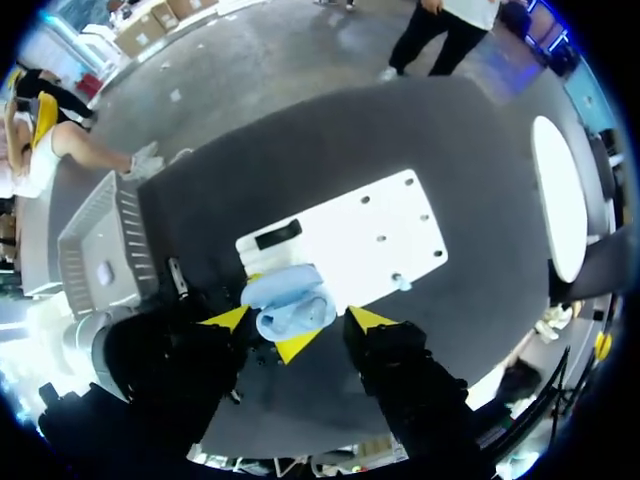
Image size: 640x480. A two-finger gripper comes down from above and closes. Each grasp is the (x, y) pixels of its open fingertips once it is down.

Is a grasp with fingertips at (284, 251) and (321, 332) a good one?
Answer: Yes

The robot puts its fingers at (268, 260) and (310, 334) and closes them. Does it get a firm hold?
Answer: Yes

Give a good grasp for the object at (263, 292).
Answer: [[245, 311], [344, 279]]

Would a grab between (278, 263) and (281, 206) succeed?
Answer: No

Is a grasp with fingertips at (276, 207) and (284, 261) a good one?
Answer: No

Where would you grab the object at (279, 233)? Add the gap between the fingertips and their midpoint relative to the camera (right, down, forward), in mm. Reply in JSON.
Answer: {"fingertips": [[251, 246], [310, 222]], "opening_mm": 90, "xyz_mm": [-38, 2, 293]}

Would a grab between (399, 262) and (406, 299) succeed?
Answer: Yes

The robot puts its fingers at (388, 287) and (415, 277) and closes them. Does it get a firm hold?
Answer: Yes

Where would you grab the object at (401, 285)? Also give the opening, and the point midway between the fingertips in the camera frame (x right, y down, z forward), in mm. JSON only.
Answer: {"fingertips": [[387, 286], [416, 279]], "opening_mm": 48, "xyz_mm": [136, 72, 278]}

